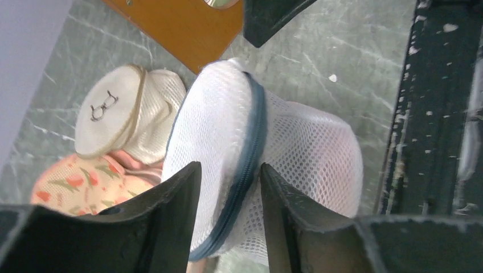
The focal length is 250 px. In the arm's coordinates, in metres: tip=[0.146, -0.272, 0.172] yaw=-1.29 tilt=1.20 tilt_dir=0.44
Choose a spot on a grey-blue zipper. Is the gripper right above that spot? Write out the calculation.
Grey-blue zipper: at (254, 143)
Spot straight below the gripper: (230, 166)
Gap right in the picture ≈ 0.015 m
Gap up in the picture ≈ 0.013 m
Picture right, in the arm's axes = (cos(yaw), sin(yaw)) = (cos(-1.29), sin(-1.29)) = (0.277, -0.961)
Picture up, in the arm's axes = (-sin(yaw), cos(yaw)) = (0.961, 0.277)
Move = gap right · picture right + gap up · picture up = 0.015 · (0.277, -0.961) + 0.013 · (0.961, 0.277) = (0.017, -0.011) m
Goal = tip + move = (0.146, -0.272) + (0.017, -0.011) = (0.163, -0.283) m
Length of the move = √(0.017² + (-0.011)²) = 0.02025 m
Lined up (within 0.02 m)? 0.02025 ≥ 0.02, so no
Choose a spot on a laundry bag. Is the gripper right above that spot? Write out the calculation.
Laundry bag: at (240, 129)
Spot straight below the gripper: (230, 166)
Gap right in the picture ≈ 0.007 m
Gap up in the picture ≈ 0.022 m
Picture right, in the arm's axes = (cos(yaw), sin(yaw)) = (cos(-1.29), sin(-1.29)) = (0.277, -0.961)
Picture up, in the arm's axes = (-sin(yaw), cos(yaw)) = (0.961, 0.277)
Move = gap right · picture right + gap up · picture up = 0.007 · (0.277, -0.961) + 0.022 · (0.961, 0.277) = (0.023, -0.001) m
Goal = tip + move = (0.146, -0.272) + (0.023, -0.001) = (0.169, -0.273) m
Length of the move = √(0.023² + (-0.001)²) = 0.023 m
Lined up (within 0.02 m)? 0.023 ≥ 0.02, so no
